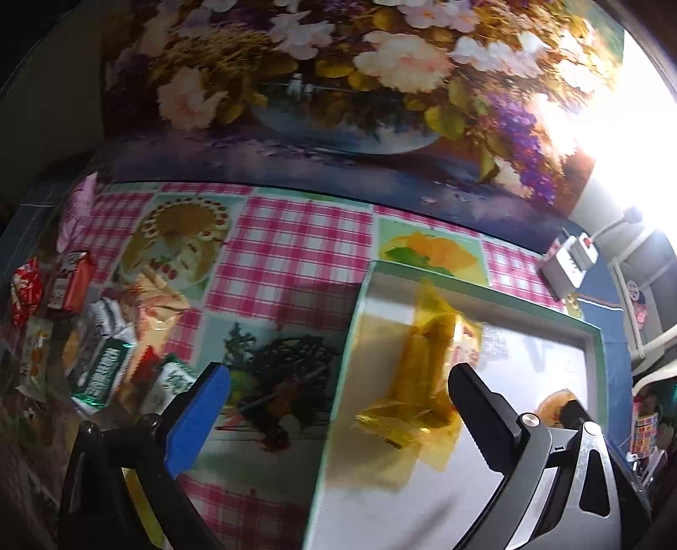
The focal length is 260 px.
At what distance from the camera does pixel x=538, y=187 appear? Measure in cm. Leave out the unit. 19.7
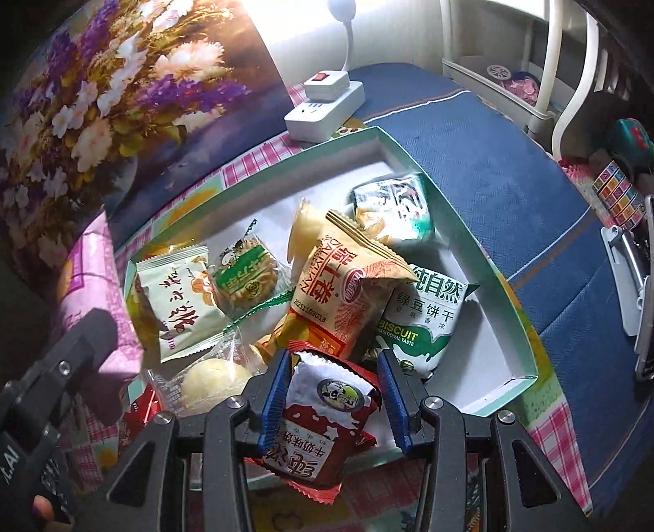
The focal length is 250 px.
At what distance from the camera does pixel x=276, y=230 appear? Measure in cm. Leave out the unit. 20.5
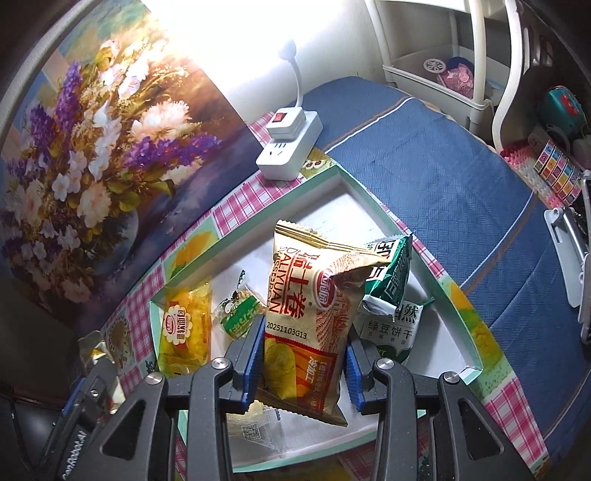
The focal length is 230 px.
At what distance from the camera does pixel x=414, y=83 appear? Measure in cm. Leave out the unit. 27.7
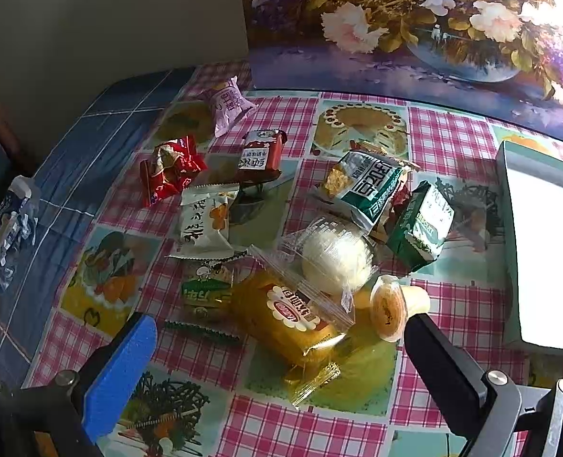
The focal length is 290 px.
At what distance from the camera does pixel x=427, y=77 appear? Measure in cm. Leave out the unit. 32.5
